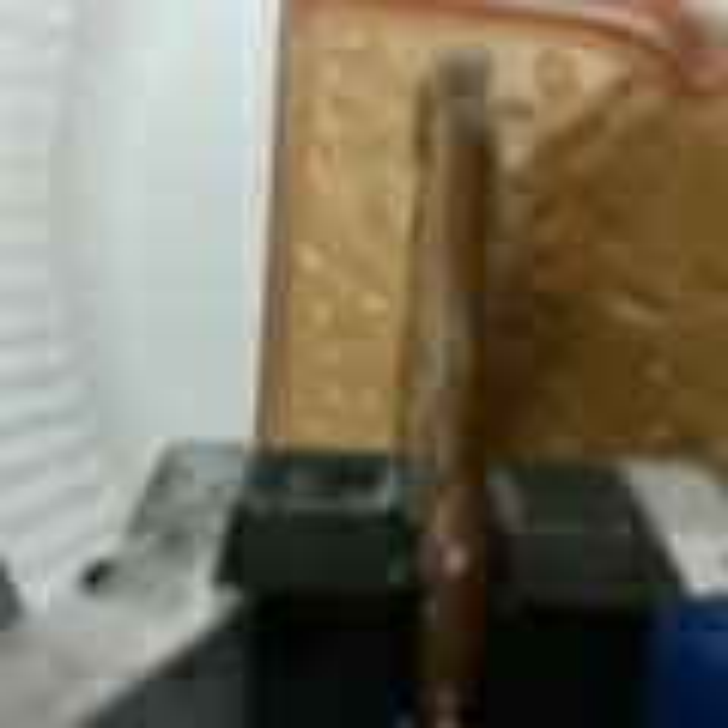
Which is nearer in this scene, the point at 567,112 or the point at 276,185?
the point at 567,112

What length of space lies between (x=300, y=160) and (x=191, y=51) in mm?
40

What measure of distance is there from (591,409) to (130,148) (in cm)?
9.6

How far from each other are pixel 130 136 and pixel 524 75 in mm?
81

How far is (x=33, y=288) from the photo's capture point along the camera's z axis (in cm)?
17.1

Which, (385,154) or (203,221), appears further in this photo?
(203,221)

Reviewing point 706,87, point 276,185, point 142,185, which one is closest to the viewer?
point 706,87

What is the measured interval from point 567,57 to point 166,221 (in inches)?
3.27

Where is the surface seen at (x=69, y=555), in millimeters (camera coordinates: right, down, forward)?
(-62, 31, 176)

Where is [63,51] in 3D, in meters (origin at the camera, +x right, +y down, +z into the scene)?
(-0.055, -0.057, 0.156)

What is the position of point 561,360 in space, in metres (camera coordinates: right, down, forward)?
(0.020, -0.004, 0.109)

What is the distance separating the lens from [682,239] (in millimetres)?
99

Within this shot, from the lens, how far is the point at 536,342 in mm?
110

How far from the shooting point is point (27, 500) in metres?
0.177

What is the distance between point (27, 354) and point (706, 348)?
0.126 metres

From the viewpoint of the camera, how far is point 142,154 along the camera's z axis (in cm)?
15.8

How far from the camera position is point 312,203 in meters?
0.125

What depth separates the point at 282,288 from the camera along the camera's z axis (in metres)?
0.130

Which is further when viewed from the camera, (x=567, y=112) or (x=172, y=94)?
(x=172, y=94)

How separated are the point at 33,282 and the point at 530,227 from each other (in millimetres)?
103

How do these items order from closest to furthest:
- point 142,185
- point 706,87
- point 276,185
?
1. point 706,87
2. point 276,185
3. point 142,185

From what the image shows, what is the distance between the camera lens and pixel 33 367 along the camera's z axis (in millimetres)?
174

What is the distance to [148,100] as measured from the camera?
15.5 centimetres
